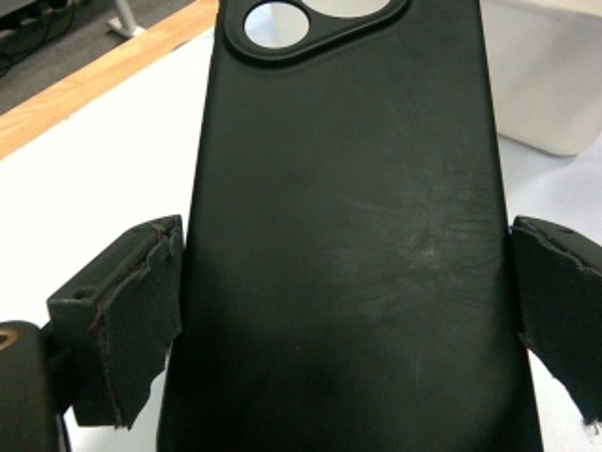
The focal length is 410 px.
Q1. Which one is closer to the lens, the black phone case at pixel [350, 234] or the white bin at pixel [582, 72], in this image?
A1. The black phone case is closest.

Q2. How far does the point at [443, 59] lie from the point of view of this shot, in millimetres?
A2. It's roughly 97 millimetres from the lens.

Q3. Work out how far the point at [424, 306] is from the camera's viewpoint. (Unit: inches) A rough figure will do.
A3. Around 3 inches.

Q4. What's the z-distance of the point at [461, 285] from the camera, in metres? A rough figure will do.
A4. About 0.08 metres from the camera.

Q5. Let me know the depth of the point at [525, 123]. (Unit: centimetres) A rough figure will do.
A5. 26 centimetres.

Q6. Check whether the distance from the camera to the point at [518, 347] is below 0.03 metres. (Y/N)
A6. N

